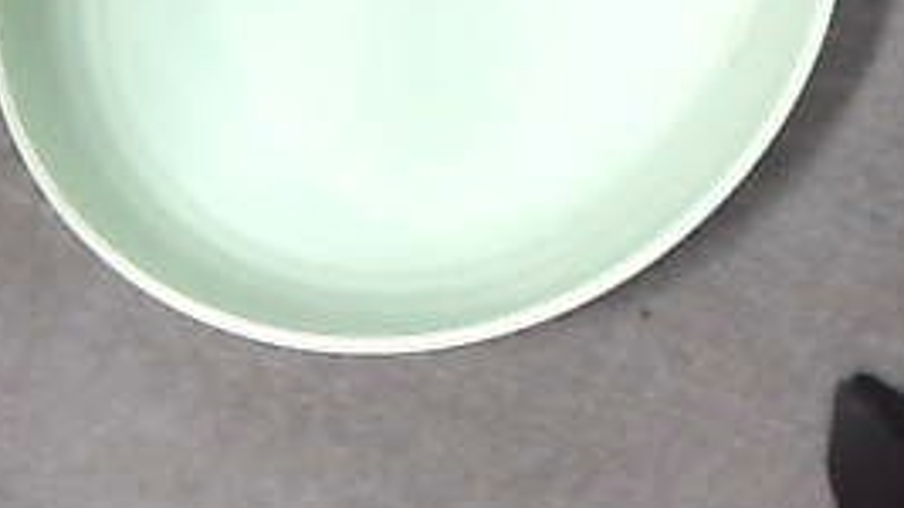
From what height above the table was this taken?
333 mm.

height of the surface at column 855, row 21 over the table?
0 mm.

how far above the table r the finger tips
211 mm.

